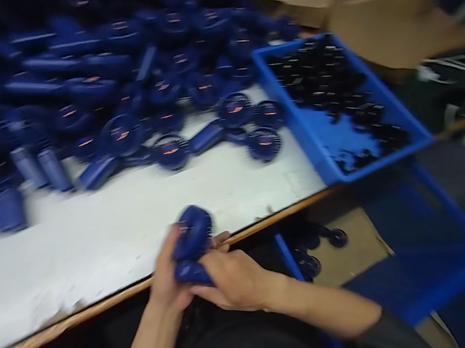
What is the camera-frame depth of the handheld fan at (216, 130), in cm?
46.9
